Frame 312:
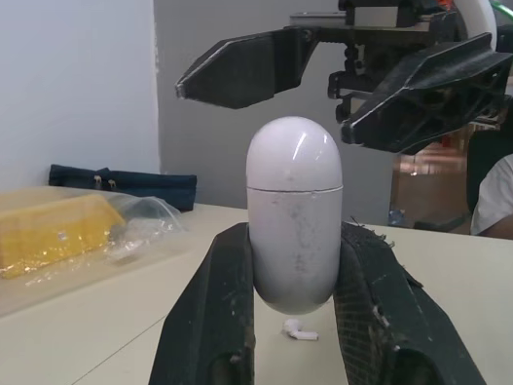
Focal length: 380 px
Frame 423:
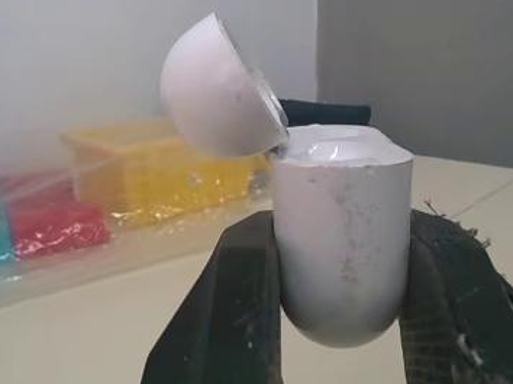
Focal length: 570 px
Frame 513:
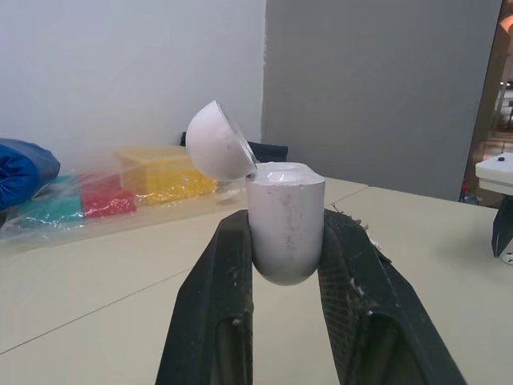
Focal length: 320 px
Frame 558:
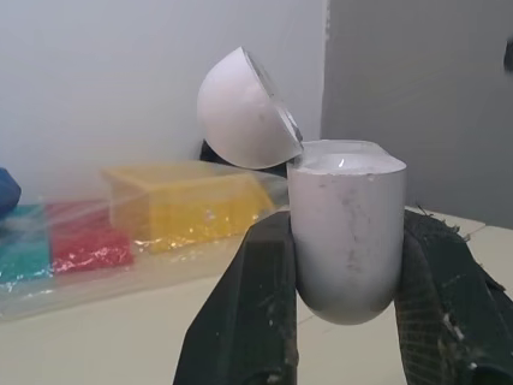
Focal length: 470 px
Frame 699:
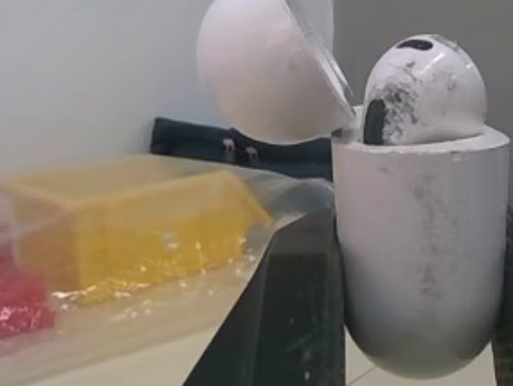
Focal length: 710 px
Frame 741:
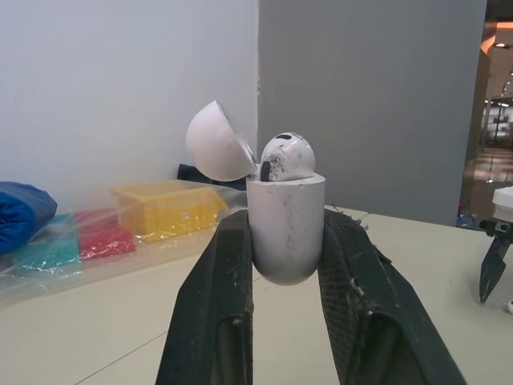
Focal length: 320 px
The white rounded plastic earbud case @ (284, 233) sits 77 mm from the camera.
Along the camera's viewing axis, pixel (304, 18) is 814 mm out.
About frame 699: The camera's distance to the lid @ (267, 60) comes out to 78 mm.
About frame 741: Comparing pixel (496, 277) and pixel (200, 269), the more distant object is pixel (496, 277).
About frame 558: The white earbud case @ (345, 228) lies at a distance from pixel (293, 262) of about 10 mm.
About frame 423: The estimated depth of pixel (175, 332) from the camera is 68 mm.
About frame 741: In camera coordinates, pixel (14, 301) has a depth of 324 mm.
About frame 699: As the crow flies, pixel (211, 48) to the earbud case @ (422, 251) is 33 mm.
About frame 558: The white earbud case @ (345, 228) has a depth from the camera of 76 mm.
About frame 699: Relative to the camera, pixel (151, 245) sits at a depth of 522 mm.
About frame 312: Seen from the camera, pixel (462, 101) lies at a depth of 120 mm.
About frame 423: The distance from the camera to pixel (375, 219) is 76 mm.
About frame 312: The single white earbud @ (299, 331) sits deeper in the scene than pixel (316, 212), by 205 mm.
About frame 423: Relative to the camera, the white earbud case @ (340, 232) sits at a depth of 76 mm.
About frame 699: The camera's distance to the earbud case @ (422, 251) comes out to 75 mm.
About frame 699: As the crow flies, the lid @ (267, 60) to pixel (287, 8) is 7 mm.
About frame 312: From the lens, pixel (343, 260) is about 80 mm away.
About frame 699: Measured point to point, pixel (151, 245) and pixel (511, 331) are 459 mm apart.
